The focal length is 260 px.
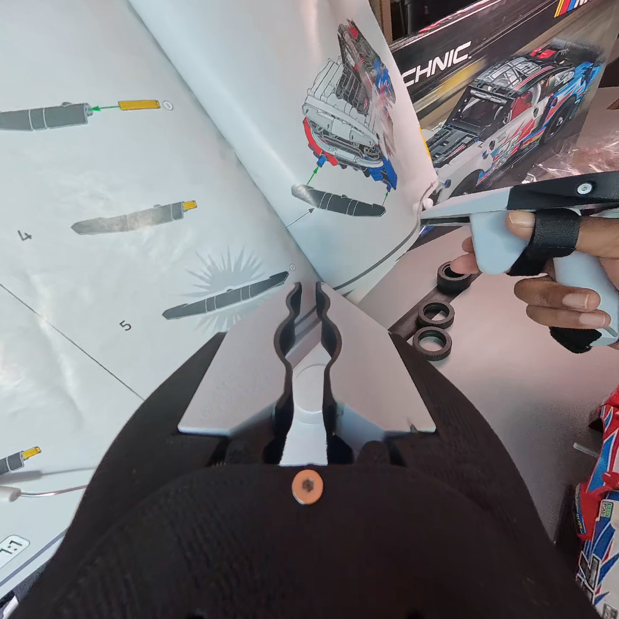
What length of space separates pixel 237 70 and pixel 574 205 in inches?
8.24

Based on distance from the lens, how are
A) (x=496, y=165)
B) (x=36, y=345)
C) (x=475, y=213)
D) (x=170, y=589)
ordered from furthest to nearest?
(x=496, y=165) → (x=475, y=213) → (x=36, y=345) → (x=170, y=589)

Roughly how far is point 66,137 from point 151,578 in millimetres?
164

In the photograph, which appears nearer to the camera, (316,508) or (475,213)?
(316,508)

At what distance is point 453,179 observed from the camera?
0.378 m

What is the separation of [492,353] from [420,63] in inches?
12.76

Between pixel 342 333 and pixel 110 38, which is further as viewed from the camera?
pixel 110 38

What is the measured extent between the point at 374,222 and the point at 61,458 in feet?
0.722

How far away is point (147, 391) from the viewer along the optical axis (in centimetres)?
13.8

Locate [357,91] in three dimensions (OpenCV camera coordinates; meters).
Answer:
(0.032, -0.148, 0.176)

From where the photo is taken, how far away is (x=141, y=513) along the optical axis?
0.047 metres

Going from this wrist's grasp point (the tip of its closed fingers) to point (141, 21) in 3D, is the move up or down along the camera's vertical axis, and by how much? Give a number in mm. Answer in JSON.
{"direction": "up", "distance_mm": 125}

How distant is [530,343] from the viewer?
286 mm

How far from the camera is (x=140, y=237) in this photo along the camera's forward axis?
0.433ft

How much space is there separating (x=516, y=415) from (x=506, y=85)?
0.380 metres

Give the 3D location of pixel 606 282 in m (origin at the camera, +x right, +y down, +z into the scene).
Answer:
(0.198, -0.018, 0.173)

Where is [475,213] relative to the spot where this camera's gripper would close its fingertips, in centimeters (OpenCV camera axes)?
(12.6, -5.8, 4.4)

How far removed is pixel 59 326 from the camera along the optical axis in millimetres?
122

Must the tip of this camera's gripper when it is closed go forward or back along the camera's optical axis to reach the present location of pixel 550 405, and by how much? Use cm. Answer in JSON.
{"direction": "forward", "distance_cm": 9.2}

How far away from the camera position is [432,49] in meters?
0.273

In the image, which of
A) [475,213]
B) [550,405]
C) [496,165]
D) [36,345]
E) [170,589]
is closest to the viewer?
[170,589]

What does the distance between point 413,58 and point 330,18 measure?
165 millimetres

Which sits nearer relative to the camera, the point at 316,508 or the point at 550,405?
the point at 316,508

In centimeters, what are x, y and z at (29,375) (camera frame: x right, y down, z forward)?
(-12.7, 3.0, 11.8)

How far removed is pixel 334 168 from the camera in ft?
0.543

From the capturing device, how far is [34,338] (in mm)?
118

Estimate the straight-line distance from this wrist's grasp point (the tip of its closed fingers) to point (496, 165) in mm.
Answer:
412
